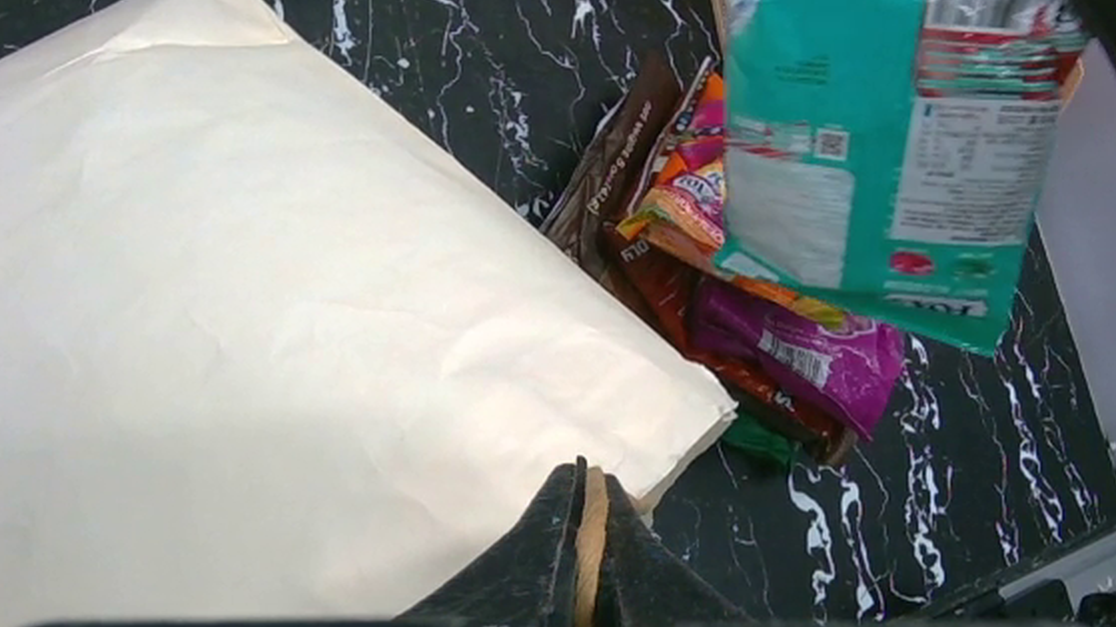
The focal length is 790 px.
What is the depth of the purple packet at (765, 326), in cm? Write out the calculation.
Physical span ≈ 13.3 cm
Edge pixels: (696, 292), (891, 389)
Apparent span = sqrt((891 - 696)^2 + (389 - 292)^2) = 218 px
Distance from the camera = focal length * physical span / apparent span = 790 * 13.3 / 218 = 48.2 cm
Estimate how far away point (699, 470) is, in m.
0.531
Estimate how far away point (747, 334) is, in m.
0.460
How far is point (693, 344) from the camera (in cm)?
50.2
